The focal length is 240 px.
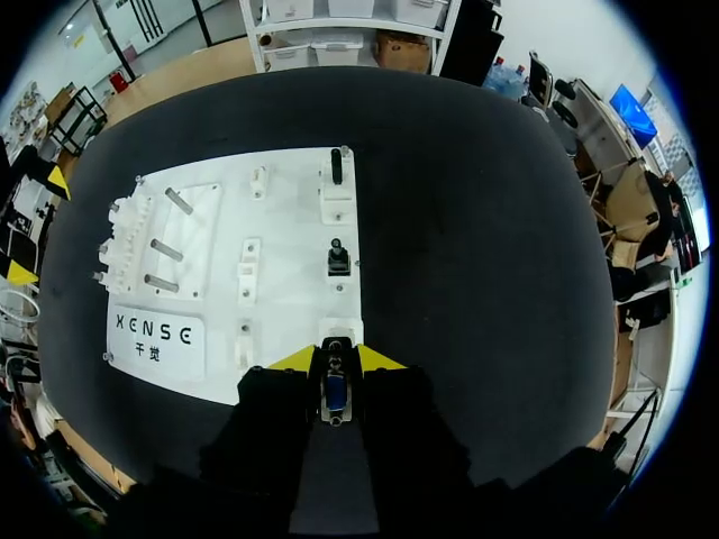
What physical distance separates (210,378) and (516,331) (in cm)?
29.0

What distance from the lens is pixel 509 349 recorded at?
0.182 meters

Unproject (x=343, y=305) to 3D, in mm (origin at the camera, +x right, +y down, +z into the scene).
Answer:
(-3, 34, 184)

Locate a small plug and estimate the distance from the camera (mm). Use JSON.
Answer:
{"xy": [335, 390], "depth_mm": 92}

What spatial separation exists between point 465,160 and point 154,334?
0.393 metres

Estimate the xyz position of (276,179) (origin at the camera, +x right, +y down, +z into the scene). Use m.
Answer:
(-0.069, -0.084, 0.220)

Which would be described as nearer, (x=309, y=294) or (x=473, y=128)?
(x=309, y=294)

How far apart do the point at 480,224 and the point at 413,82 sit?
26.7 centimetres

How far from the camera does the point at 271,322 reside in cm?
18.0

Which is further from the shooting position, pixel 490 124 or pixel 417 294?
pixel 490 124

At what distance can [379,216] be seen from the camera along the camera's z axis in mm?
216

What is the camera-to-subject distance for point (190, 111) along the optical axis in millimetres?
270

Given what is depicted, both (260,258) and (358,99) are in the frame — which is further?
(358,99)

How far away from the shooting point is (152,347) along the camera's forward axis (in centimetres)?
16.5

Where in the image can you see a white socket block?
(339, 329)

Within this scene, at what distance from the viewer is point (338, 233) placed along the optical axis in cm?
20.2

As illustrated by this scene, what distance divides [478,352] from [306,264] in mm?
173

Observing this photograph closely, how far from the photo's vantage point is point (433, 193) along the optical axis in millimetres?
226

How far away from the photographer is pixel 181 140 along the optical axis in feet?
0.817
